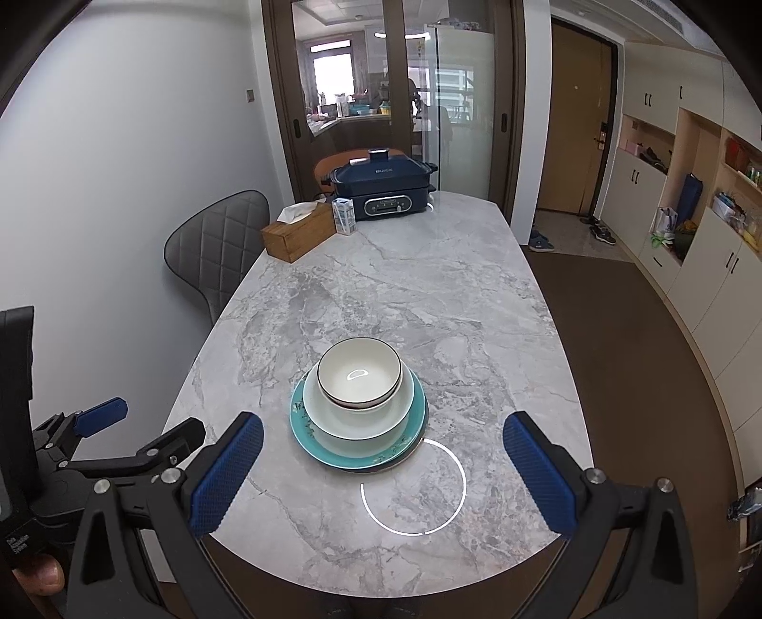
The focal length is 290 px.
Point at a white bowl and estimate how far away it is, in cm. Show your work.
Location: (361, 370)
Endpoints: (327, 396), (393, 349)
Apparent span = sqrt((393 - 327)^2 + (396 - 349)^2) = 81 px
Real span: about 12.0 cm
Depth = focal length * real span / apparent span = 290 * 12.0 / 81 = 43.0 cm
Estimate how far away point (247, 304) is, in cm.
71.5
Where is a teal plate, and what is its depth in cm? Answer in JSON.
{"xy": [408, 437], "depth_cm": 41.1}
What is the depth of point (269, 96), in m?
1.318
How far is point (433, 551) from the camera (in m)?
0.321
